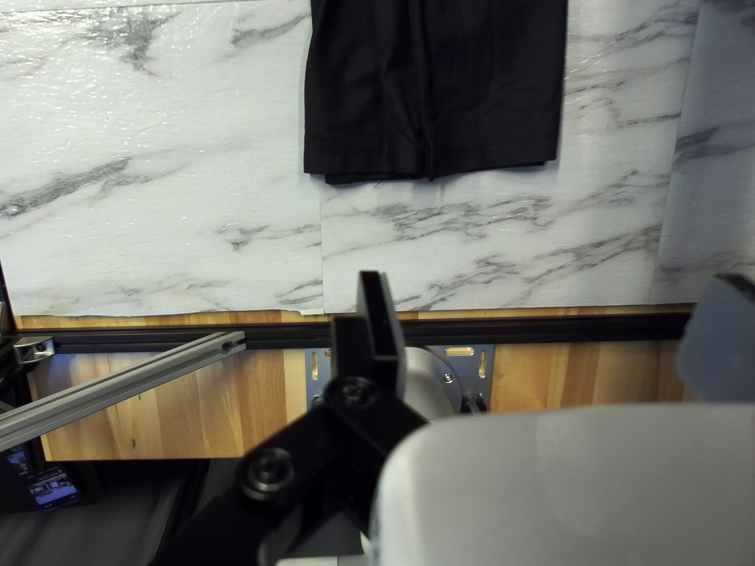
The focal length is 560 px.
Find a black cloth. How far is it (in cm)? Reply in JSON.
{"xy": [432, 88], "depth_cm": 46.0}
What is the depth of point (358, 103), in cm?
46.6
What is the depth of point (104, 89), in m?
0.48
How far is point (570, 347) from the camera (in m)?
0.55
